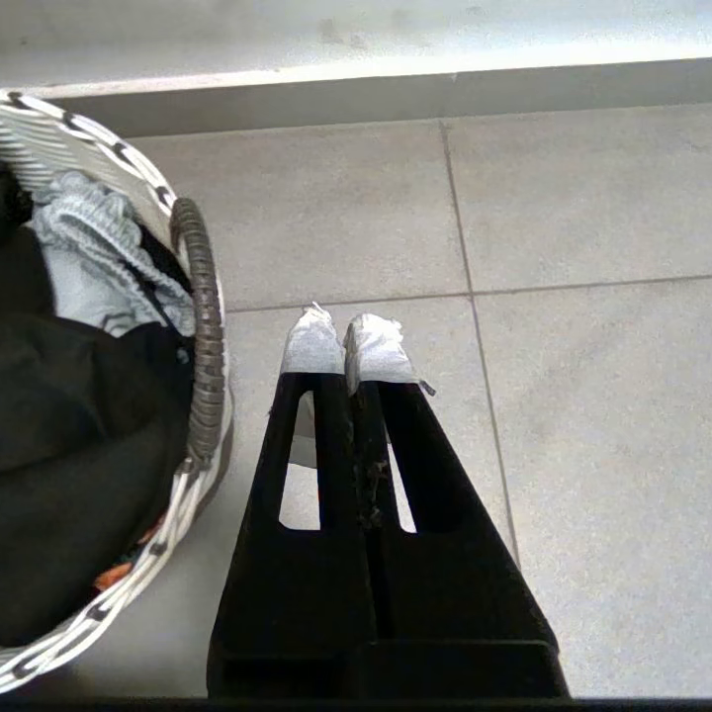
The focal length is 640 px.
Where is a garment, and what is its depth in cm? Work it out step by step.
Pixel: (120, 295)
Opposite edges: (55, 301), (141, 245)
Apparent size = sqrt((141 - 55)^2 + (301 - 245)^2) = 103 px
Real size ≈ 6.8 cm
Distance = focal length * real size / apparent size = 640 * 6.8 / 103 = 42.3 cm
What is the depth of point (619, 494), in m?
0.627
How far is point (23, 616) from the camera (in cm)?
29.5
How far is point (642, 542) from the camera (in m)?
0.613
